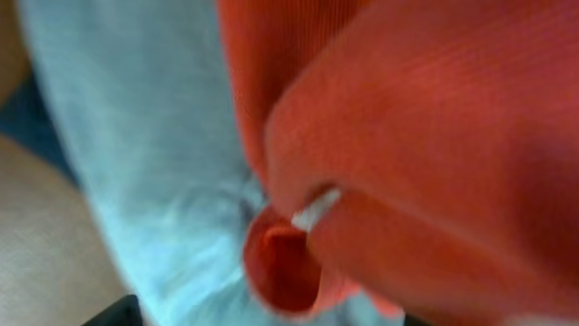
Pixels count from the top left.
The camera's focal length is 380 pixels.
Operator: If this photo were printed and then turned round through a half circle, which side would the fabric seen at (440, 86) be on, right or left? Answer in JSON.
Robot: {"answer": "left"}
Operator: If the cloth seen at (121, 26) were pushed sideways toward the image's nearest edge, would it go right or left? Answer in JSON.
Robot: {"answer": "left"}
